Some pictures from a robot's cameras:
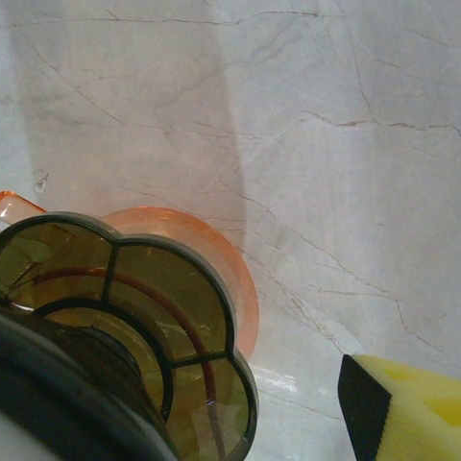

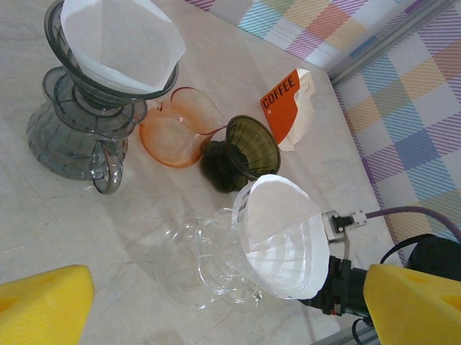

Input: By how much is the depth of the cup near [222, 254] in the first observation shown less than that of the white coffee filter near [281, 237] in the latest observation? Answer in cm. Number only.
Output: 7.0
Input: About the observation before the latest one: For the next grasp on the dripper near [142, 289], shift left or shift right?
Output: left
